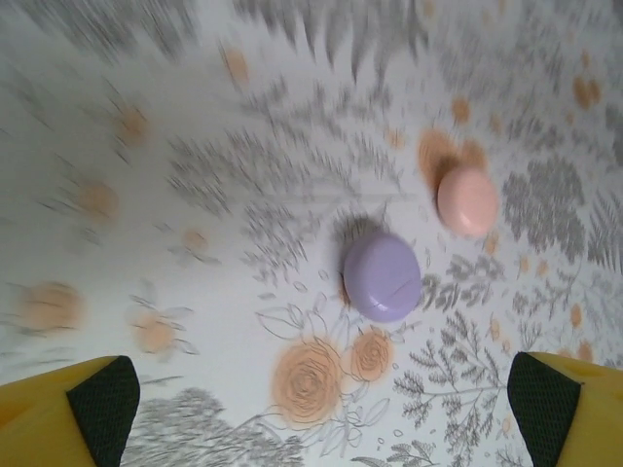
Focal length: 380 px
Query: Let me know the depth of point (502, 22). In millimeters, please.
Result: 347 millimeters
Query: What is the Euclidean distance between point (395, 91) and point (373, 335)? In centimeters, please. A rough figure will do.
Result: 16 centimeters
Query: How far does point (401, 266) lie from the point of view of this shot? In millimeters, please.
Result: 210 millimeters
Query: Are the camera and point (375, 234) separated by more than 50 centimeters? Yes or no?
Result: no
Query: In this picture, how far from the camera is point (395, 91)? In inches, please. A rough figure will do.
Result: 10 inches
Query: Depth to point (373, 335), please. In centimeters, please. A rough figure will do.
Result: 21 centimeters
